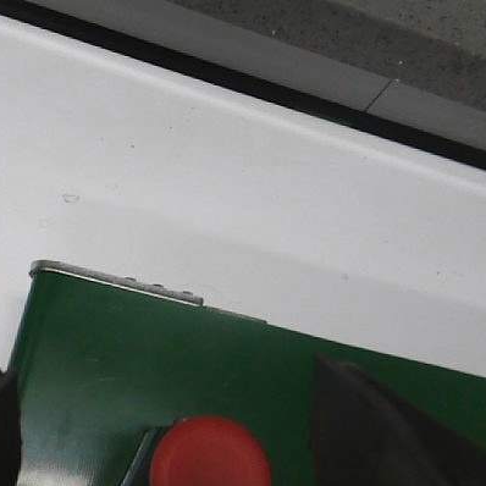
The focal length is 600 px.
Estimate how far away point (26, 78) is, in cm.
38.4
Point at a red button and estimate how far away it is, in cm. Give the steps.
Location: (210, 479)
Endpoints: (150, 481), (270, 481)
Apparent size = 270 - 150 = 120 px
True size ≈ 3.8 cm
Depth = focal length · true size / apparent size = 600 · 3.8 / 120 = 19.0 cm
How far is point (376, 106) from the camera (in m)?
0.41
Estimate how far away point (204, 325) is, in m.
0.28
